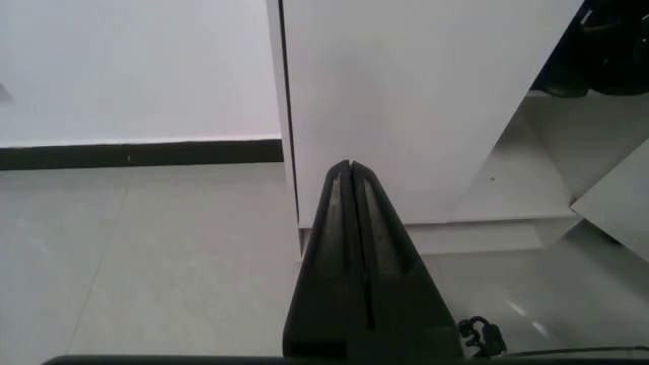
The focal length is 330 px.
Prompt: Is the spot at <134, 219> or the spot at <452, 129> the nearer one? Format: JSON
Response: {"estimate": "spot at <452, 129>"}

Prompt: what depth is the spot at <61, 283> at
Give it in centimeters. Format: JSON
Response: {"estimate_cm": 51.2}

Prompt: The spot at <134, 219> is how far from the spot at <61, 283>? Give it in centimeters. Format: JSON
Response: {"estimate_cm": 13.9}

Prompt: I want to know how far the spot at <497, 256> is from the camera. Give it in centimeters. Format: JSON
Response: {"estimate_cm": 55.5}

